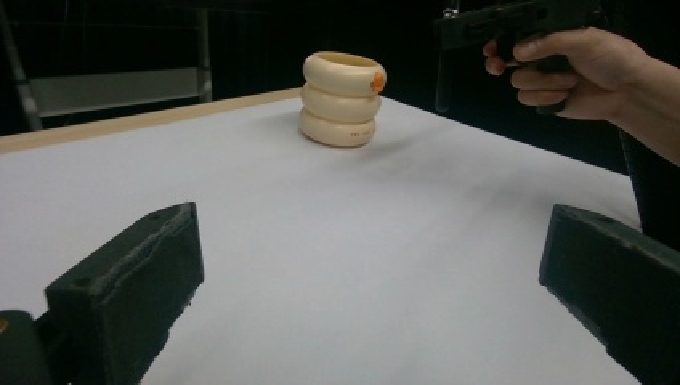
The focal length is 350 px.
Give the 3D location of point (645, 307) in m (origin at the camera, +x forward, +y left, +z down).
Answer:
(0.068, -0.060, 0.022)

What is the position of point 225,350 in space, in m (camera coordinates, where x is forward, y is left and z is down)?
(0.188, 0.062, 0.086)

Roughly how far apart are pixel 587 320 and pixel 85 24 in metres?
1.832

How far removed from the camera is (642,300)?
0.068 metres

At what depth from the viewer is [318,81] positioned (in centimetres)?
40.3

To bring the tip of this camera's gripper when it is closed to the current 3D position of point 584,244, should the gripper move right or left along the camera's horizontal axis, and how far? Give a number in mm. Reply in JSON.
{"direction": "right", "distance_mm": 47}

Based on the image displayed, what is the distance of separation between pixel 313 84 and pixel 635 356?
0.389 m

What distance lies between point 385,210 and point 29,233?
0.275m

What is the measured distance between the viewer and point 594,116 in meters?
0.324

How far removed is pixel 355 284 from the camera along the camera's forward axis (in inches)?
9.63

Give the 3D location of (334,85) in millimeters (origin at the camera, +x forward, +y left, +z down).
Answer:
(397, 7, -122)

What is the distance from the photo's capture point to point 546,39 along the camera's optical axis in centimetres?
28.4

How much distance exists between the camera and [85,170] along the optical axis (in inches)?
12.40

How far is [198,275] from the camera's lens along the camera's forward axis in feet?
0.277

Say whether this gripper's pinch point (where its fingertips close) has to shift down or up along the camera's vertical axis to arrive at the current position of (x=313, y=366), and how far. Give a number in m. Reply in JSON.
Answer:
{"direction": "down", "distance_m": 0.087}

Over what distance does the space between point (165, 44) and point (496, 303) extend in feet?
6.176

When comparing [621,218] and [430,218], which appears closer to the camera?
[430,218]

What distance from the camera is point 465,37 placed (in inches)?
11.23

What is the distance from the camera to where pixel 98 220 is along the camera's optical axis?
0.260m

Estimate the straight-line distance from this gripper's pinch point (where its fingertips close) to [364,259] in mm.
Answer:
162

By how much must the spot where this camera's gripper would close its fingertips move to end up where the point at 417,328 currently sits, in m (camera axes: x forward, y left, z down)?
(0.107, -0.040, 0.079)

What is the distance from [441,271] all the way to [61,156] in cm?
36.3

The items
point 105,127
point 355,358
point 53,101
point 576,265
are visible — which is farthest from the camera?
point 53,101

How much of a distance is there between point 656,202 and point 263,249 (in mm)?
405

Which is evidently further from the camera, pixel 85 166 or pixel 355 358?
pixel 85 166

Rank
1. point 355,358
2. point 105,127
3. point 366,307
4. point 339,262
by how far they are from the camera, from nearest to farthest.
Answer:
point 355,358 → point 366,307 → point 339,262 → point 105,127

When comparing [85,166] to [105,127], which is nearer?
[85,166]
